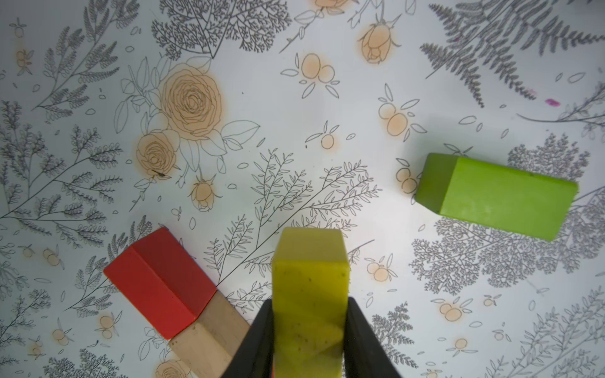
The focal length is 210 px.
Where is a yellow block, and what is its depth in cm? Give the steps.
Position in the image: (309, 259)
Edges: (272, 302), (347, 302)
Size in pixels = 347 - 272 = 75 px
True size ~ 2.8 cm
Depth = focal length * true size / size in pixels = 210 * 2.8 / 75 = 7.8 cm
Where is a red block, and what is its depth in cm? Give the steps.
Position in the image: (156, 274)
Edges: (131, 245), (195, 320)
Size in pixels = sqrt((195 - 131)**2 + (320 - 245)**2) = 99 px
True size ~ 5.7 cm
Depth = focal length * true size / size in pixels = 210 * 5.7 / 99 = 12.1 cm
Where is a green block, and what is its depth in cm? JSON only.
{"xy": [494, 196], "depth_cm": 10.6}
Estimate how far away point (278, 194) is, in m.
0.143
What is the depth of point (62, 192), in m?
0.151
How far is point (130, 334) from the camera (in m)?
0.173
